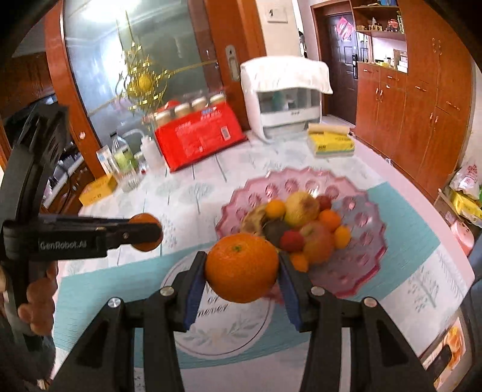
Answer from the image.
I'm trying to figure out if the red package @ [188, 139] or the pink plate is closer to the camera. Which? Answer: The pink plate.
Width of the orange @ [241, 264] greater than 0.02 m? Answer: Yep.
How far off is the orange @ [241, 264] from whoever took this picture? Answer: Approximately 0.096 m.
